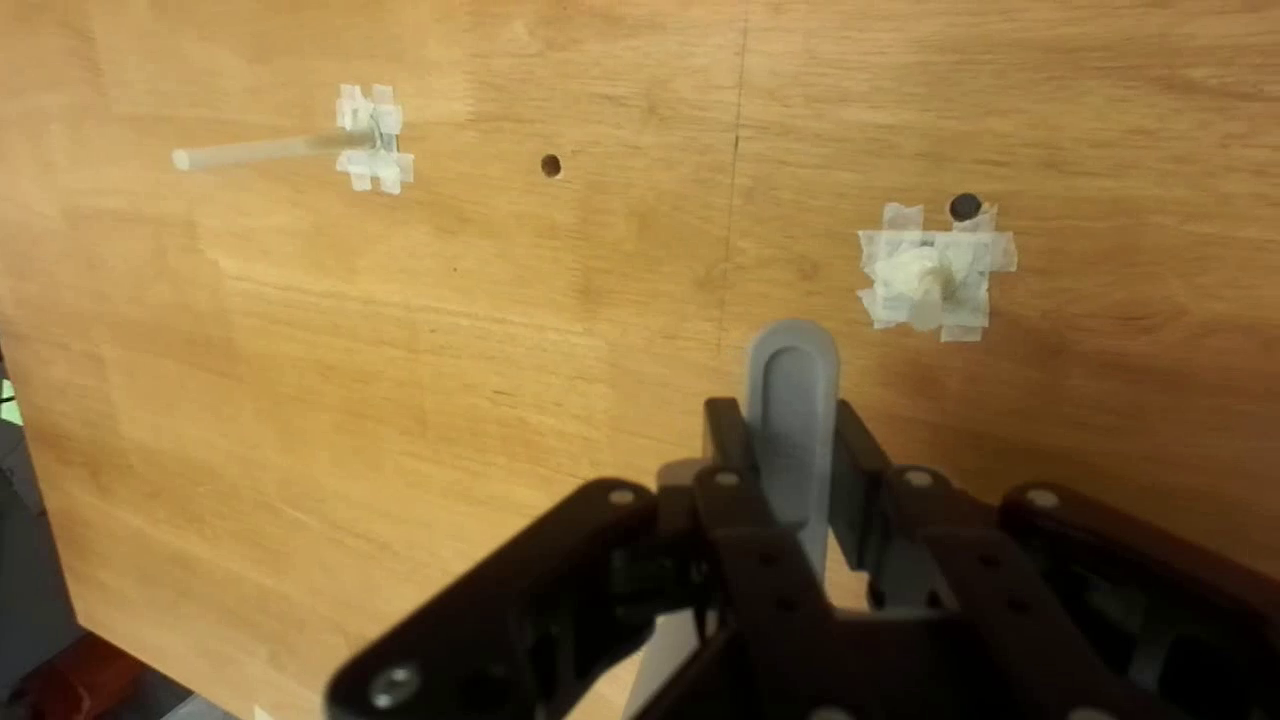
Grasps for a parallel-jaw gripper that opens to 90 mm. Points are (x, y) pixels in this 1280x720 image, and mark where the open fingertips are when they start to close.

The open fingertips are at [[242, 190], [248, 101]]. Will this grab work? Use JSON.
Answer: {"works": true}

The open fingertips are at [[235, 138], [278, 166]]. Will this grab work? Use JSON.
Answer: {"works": true}

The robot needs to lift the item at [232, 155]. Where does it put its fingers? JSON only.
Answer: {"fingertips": [[246, 184], [249, 112]]}

